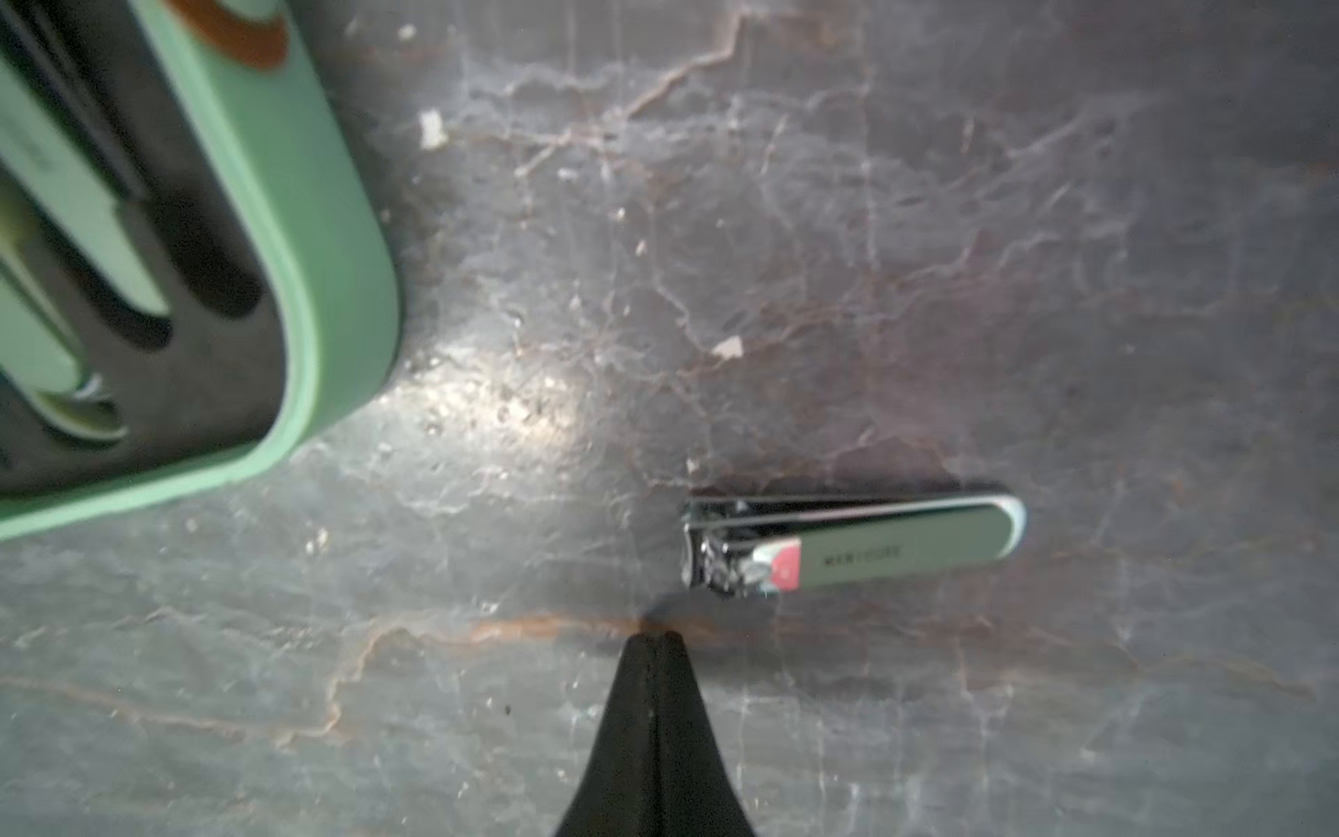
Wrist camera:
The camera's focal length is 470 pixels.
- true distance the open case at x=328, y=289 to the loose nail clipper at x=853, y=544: 8.7 cm.
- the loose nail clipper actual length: 5.9 cm.
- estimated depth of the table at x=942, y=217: 6.8 cm.
